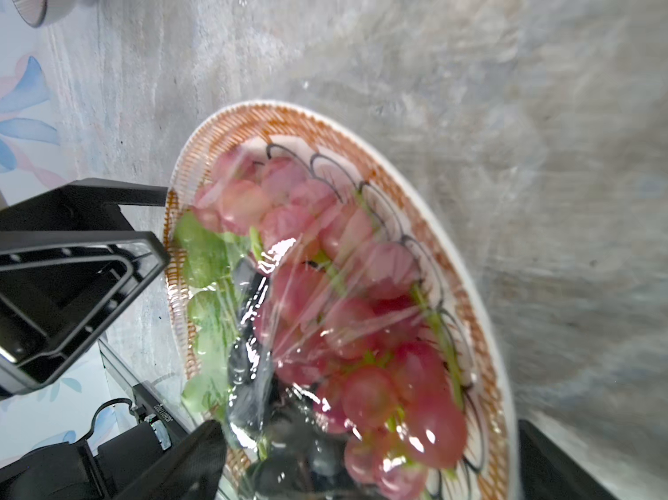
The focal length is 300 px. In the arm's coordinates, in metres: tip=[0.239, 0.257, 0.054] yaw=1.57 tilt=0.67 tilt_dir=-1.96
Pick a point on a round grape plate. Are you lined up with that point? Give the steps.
Round grape plate: at (306, 137)
Going straight down, the gripper lands at: (435, 370)
Offset right in the picture ~ -0.034 m
Offset up in the picture ~ 0.088 m
Picture right, in the arm's axes = (cos(yaw), sin(yaw)) = (cos(1.57), sin(1.57)) = (0.001, 1.000)
Picture up, in the arm's axes = (-sin(yaw), cos(yaw)) = (-1.000, 0.001)
Move = offset right * picture right + offset up * picture up = -0.034 * (0.001, 1.000) + 0.088 * (-1.000, 0.001) = (-0.088, -0.034) m
Goal = tip + move = (0.239, 0.257) + (-0.088, -0.034) = (0.151, 0.223) m
Distance to move = sqrt((-0.088)**2 + (-0.034)**2) = 0.094 m
Lined up (within 0.02 m)? 0.094 >= 0.02, so no
